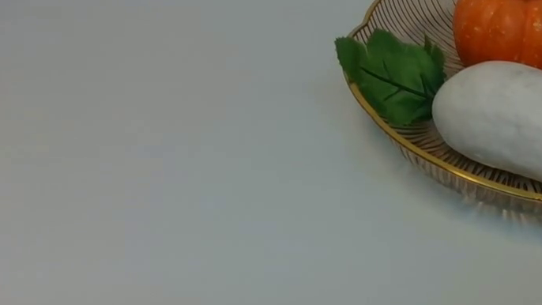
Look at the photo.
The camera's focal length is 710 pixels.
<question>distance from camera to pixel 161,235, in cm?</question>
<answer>approx. 33.5 cm</answer>
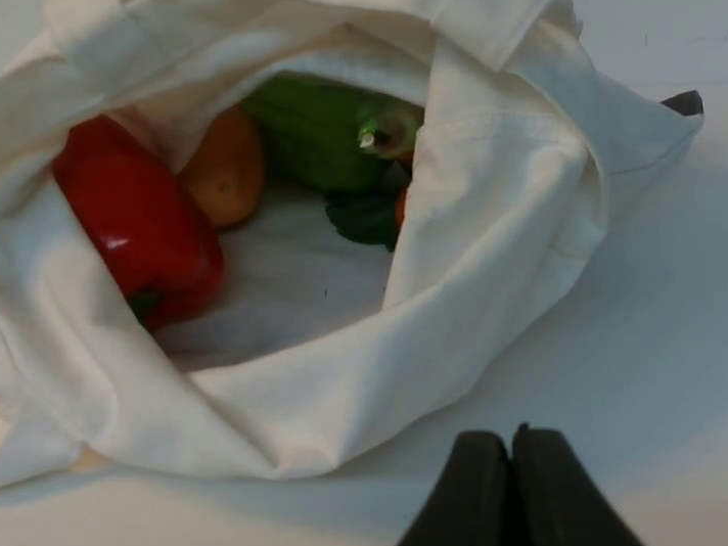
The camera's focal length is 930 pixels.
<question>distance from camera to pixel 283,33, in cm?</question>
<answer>approx. 31.6 cm</answer>
